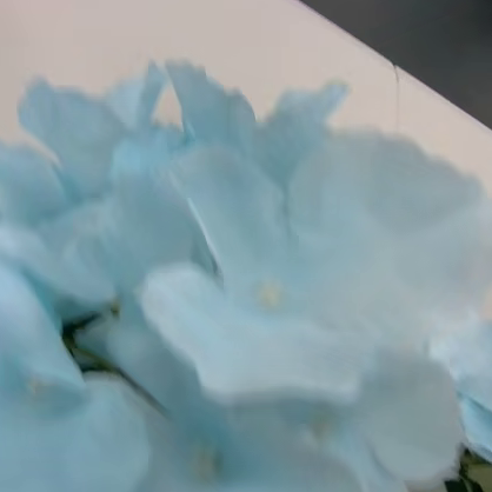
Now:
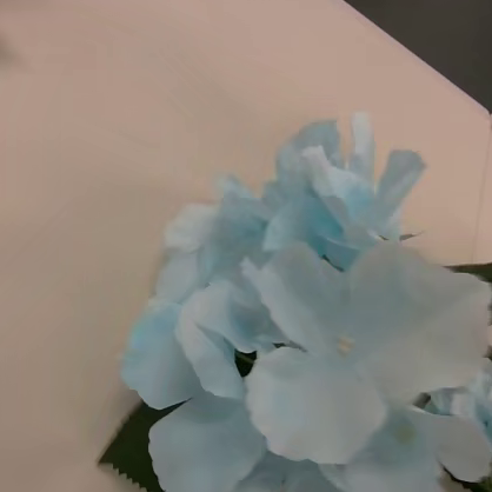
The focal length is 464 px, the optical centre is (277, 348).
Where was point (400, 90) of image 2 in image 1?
[299, 44]
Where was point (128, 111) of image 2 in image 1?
out of view
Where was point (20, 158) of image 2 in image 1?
out of view
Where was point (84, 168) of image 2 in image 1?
out of view
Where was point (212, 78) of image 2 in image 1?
[81, 39]
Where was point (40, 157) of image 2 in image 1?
out of view
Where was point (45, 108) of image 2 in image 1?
out of view
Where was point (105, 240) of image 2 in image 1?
out of view
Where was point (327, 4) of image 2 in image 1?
out of view
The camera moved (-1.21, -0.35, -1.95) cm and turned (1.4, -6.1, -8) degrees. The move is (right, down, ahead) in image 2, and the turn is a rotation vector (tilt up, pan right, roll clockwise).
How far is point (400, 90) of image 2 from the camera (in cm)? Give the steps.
Same point in image 1: (299, 44)
Lens distortion: too large to triangulate
Depth by eye ≈ 28.7 cm
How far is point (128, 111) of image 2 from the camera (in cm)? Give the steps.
Same point in image 1: out of view, so can't triangulate
Depth by eye ≈ 20.8 cm
